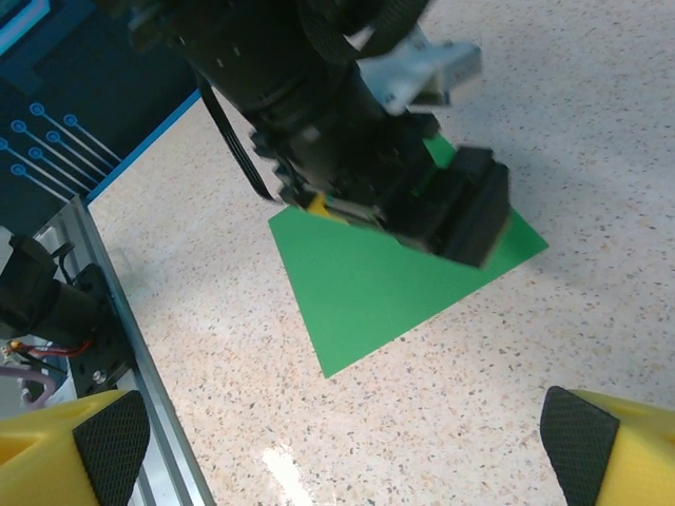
Prompt: How far ahead of your fingertips is the green sheet at 364,289, counting only the way the gripper faces? Measure in m.
Response: ~0.234 meters

Prompt: how far sideways is the green sheet at 364,289 from the tool tip
Measure in m.
Response: 0.019 meters right

